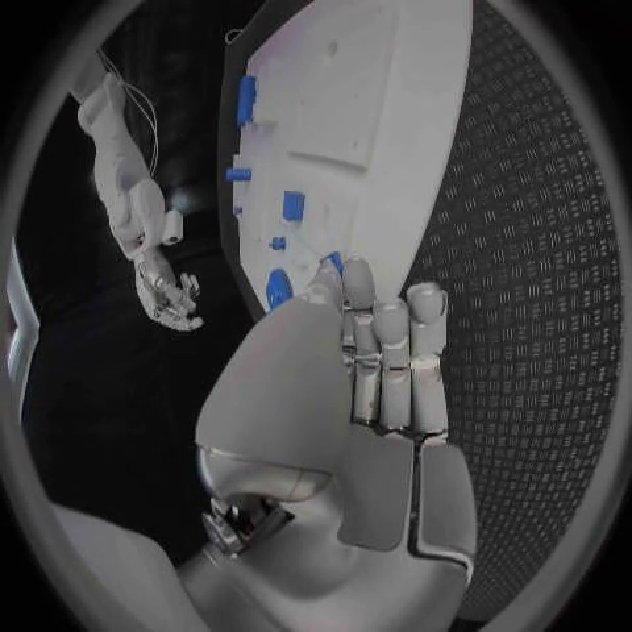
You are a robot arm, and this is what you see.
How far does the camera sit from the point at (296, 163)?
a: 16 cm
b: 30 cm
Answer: a
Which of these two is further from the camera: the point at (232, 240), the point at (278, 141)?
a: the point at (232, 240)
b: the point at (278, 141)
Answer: a
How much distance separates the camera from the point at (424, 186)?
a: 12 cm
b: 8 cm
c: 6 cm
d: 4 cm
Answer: b
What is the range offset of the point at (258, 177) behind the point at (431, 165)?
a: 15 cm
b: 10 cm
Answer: a
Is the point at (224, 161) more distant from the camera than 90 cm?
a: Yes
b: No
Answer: b
